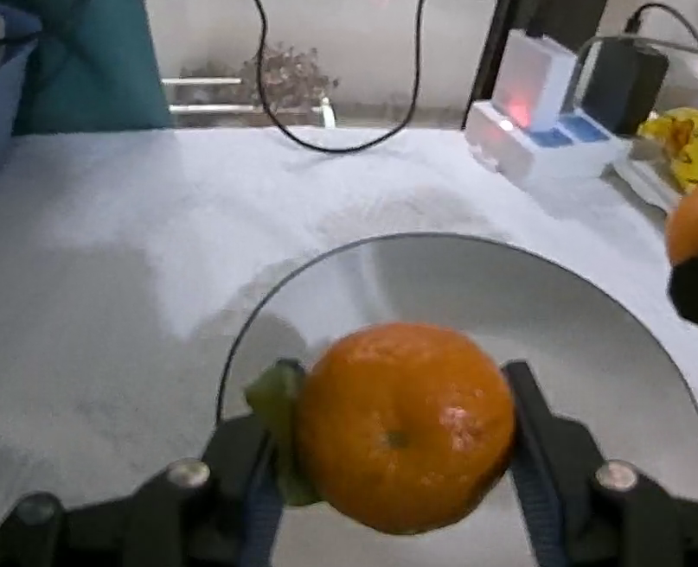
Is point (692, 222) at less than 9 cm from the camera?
no
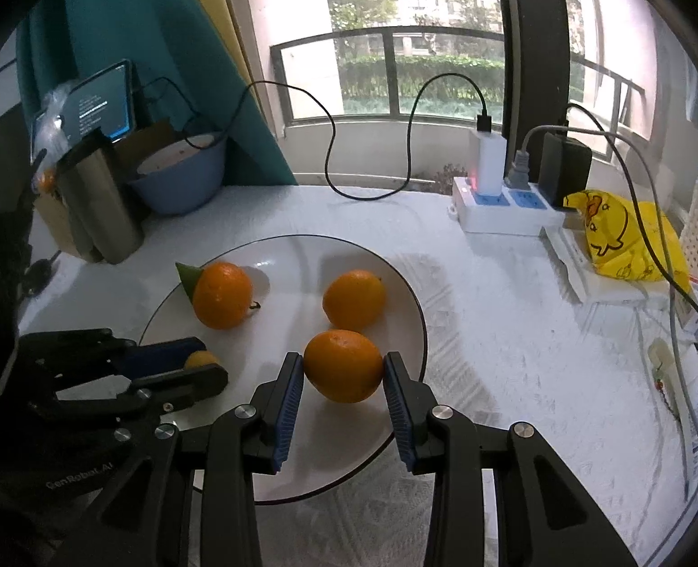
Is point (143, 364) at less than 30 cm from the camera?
yes
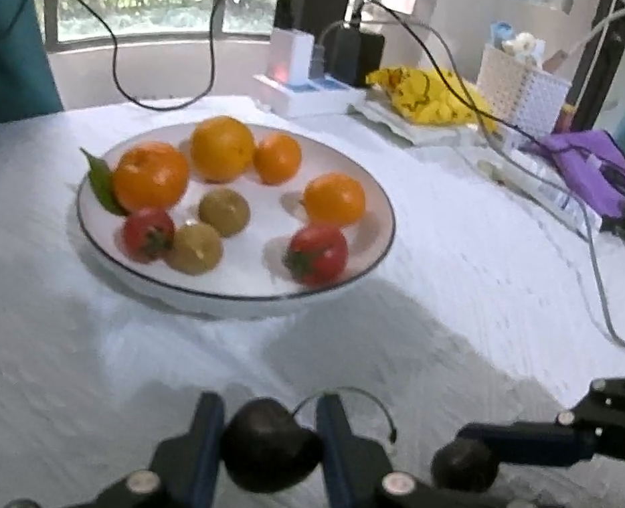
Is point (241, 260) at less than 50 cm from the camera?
yes
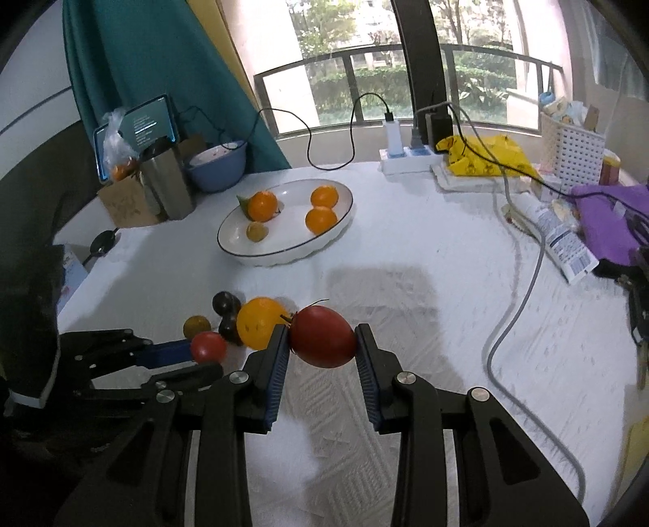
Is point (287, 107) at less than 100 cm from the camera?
no
